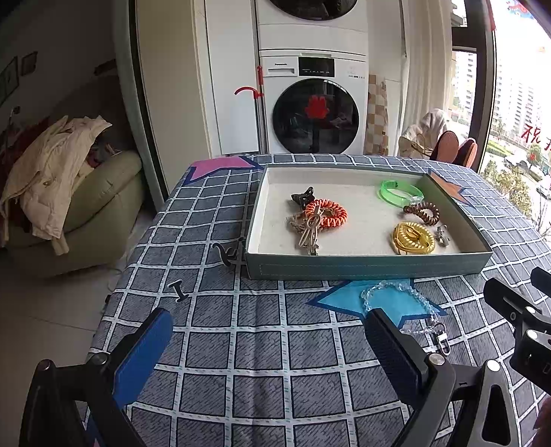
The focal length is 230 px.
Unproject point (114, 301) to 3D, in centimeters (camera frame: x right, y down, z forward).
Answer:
(-17.4, 8.1, 19.6)

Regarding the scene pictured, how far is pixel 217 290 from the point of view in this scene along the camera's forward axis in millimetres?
210

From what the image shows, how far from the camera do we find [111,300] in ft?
0.649

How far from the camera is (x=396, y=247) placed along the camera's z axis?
0.245 meters

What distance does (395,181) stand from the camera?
0.359 metres

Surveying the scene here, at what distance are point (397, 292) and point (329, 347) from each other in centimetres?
9.0

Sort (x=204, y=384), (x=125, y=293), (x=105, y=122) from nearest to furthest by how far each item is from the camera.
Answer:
(x=204, y=384) → (x=125, y=293) → (x=105, y=122)

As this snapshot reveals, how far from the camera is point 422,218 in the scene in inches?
10.74

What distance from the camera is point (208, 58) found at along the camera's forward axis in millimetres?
965

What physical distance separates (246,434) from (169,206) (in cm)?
33.6

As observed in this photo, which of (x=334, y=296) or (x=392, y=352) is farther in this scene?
(x=334, y=296)

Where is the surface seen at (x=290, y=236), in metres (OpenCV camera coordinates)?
(0.018, 0.015, 0.268)

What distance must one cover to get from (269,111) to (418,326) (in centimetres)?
122.9

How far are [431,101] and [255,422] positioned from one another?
140.0 centimetres

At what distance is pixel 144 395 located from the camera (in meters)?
0.124

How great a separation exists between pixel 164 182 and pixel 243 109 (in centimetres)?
58.1

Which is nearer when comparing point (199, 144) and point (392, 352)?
point (392, 352)

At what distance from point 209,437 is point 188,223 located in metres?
0.267

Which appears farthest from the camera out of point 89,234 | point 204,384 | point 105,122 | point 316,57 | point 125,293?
point 316,57

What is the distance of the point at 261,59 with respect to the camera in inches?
38.49

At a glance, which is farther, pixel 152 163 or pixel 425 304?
pixel 152 163

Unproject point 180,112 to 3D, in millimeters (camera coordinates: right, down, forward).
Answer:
(-403, -490, 867)

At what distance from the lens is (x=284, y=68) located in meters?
1.013
